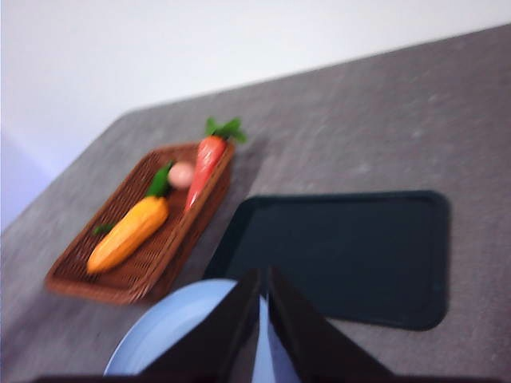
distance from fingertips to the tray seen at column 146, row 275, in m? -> Approximately 0.315 m.
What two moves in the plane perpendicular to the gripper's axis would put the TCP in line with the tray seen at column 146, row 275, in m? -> Left 0.129 m, then down 0.163 m.
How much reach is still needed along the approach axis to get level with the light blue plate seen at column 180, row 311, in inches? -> Approximately 9.0 in.
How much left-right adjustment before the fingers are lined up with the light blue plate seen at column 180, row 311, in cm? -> Left 9.3 cm.
